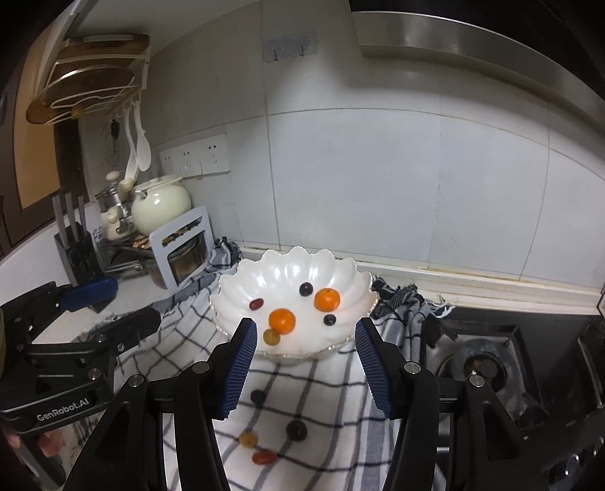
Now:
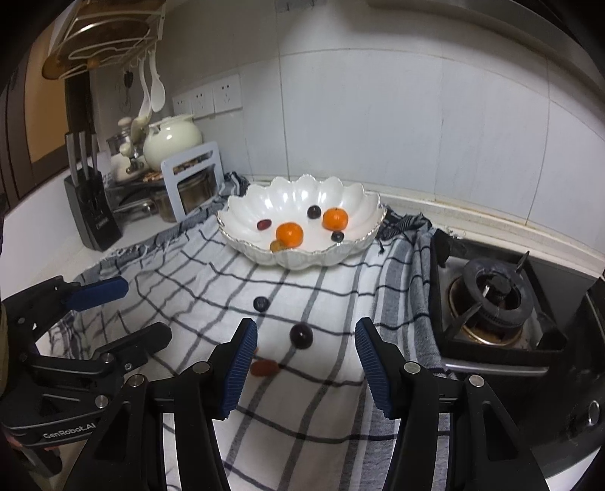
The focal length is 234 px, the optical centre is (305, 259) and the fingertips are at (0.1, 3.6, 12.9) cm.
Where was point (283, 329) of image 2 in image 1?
[280, 420]
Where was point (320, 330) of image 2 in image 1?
[314, 422]
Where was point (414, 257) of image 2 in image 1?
[404, 342]
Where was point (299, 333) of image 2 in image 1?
[294, 430]
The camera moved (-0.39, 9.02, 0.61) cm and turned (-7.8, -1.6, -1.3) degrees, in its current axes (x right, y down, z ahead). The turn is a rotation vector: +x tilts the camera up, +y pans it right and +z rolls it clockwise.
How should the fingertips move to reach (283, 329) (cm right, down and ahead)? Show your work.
Same point in image 1: (280, 420)
Lens distortion: too large to triangulate
Depth by eye ≈ 26.8 cm
Right of the camera ≈ -2.6 cm
Down from the camera ≈ 8.2 cm
Offset = (right, down, depth) − fingertips = (-2.6, 8.2, 26.8) − (0.1, 3.6, 12.9) = (-2.7, 4.6, 13.9) cm
Between the fingers? no
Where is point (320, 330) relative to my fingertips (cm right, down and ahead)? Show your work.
Same point in image 1: (314, 422)
Lens distortion: too large to triangulate
Depth by eye ≈ 26.4 cm
Right of the camera ≈ 1.7 cm
Down from the camera ≈ 8.2 cm
Offset = (right, down, depth) − fingertips = (1.7, 8.2, 26.4) − (0.1, 3.6, 12.9) = (1.6, 4.6, 13.5) cm
Between the fingers? no
